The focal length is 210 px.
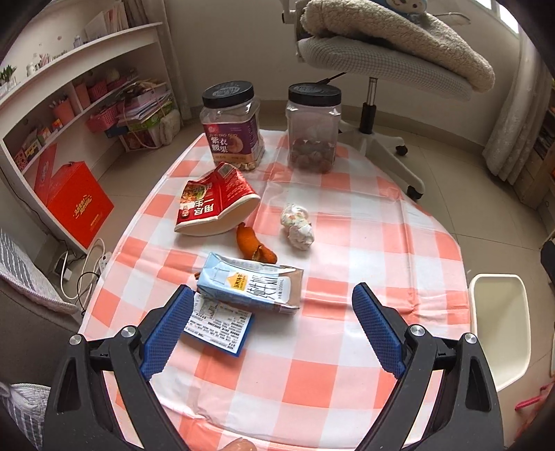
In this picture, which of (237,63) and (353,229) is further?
(237,63)

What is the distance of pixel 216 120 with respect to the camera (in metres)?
0.326

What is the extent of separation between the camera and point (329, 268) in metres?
0.286

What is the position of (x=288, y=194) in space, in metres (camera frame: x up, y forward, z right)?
(0.062, 0.370, 0.027)

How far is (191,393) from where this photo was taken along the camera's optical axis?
19.2 centimetres

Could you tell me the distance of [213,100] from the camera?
11.66 inches

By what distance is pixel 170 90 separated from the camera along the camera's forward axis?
0.972 m

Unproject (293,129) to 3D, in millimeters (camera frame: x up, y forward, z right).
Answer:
(176, 345, 37)

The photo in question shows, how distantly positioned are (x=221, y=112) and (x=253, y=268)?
0.852 feet

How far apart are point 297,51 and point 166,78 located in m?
0.888

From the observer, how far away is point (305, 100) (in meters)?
0.297

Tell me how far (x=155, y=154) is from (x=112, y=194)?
0.338 meters

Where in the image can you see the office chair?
(375, 56)

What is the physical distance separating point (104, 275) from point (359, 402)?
1.466 feet

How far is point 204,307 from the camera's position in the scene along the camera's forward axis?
24.5 centimetres

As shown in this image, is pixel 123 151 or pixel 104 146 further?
pixel 123 151

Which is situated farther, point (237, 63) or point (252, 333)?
point (237, 63)

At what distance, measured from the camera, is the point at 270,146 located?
0.467 m
